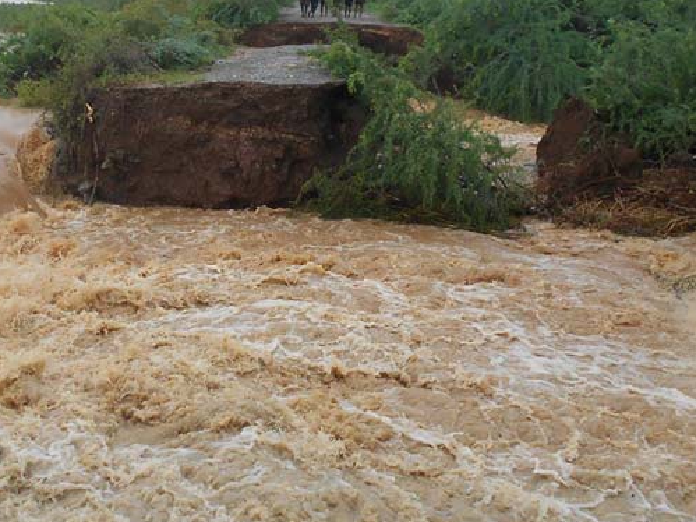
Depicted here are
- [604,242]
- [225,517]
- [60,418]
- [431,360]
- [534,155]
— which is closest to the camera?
[225,517]

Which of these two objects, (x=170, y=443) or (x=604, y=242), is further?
(x=604, y=242)

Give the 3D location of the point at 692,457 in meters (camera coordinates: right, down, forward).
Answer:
(1.85, 1.07, 5.35)

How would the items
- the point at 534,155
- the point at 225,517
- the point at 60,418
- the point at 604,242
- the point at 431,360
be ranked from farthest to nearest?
the point at 534,155 → the point at 604,242 → the point at 431,360 → the point at 60,418 → the point at 225,517

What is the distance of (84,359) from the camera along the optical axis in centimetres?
606

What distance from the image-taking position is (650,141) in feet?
35.8

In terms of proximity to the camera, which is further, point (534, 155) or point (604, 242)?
point (534, 155)

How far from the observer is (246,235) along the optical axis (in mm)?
9086

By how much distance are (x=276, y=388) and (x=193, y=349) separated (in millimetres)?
772

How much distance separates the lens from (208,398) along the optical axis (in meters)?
5.51

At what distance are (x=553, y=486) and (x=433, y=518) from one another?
74cm

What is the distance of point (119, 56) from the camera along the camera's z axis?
10.6 m

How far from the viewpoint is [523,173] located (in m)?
11.0

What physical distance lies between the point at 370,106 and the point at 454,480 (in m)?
5.92

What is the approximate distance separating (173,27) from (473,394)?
8348mm

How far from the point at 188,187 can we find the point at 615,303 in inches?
181

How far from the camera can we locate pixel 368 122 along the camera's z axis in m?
9.98

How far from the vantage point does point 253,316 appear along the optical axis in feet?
22.8

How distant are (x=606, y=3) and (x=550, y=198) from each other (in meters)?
6.46

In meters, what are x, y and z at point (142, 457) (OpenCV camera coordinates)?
(-1.09, 1.05, 4.95)

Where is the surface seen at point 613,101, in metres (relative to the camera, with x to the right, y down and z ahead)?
(2.91, -1.76, 11.08)

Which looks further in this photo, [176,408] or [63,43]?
[63,43]

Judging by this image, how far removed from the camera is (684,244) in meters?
9.41
